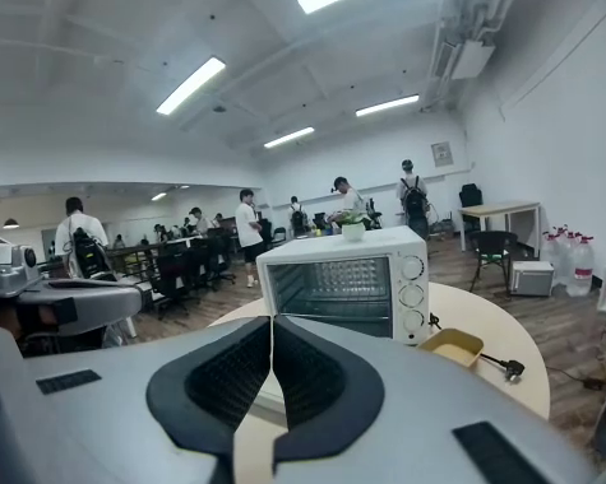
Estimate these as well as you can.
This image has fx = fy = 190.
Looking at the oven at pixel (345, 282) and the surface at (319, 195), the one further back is the surface at (319, 195).
